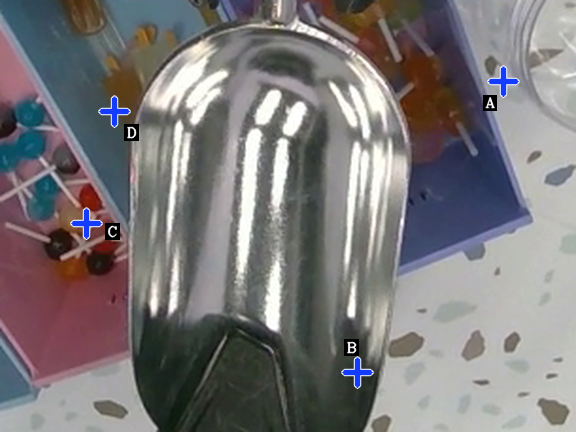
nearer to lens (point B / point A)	point B
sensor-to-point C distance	36.5 cm
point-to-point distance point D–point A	18.0 cm
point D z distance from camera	32.4 cm
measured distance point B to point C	22.2 cm
